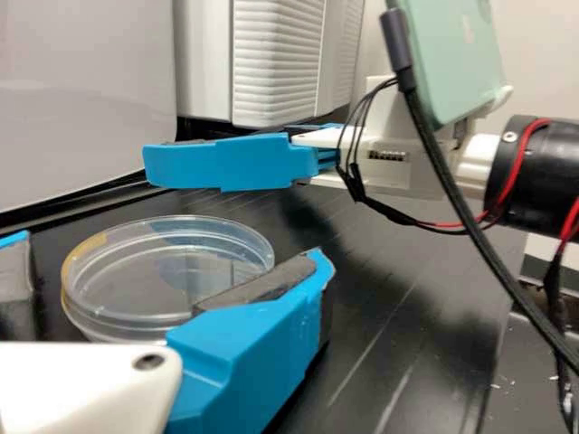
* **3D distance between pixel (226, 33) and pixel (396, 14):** 308 mm
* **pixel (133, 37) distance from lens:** 345 mm
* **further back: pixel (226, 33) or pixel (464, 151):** pixel (226, 33)
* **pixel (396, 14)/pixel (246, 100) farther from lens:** pixel (246, 100)
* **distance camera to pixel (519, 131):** 182 mm
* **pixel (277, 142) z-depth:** 237 mm
